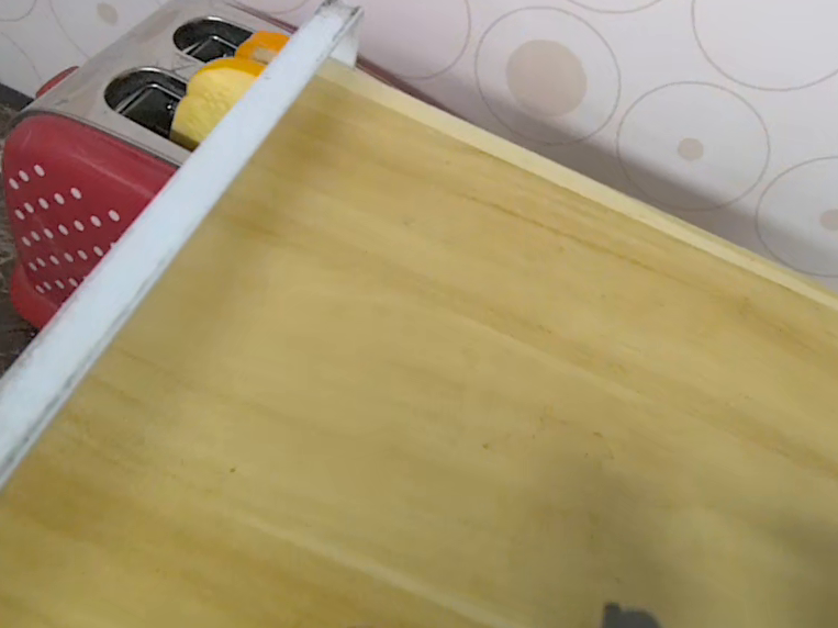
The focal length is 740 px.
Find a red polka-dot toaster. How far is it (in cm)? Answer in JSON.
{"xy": [90, 161], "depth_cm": 38.6}
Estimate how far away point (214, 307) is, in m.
0.187
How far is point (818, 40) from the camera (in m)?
0.440
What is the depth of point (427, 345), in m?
0.199
